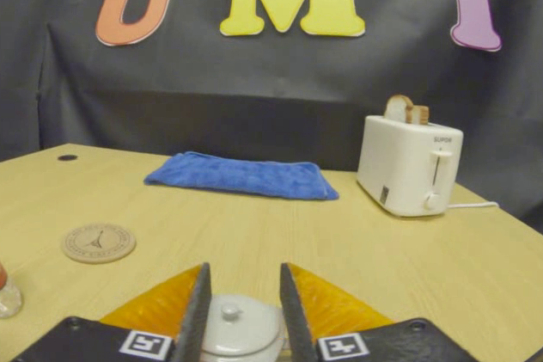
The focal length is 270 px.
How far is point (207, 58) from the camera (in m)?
0.657
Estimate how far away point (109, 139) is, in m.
0.768
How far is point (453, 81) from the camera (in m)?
0.485
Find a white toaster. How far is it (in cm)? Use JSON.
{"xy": [407, 164], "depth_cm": 37.0}
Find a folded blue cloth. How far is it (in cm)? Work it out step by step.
Pixel: (241, 175)
Endpoints: (158, 168), (329, 183)
Span in the image = √((329 - 158)² + (183 - 168)²) = 172 px
Physical span ≈ 35.2 cm
Depth = focal length · physical span / span in the image = 270 · 35.2 / 172 = 55.3 cm
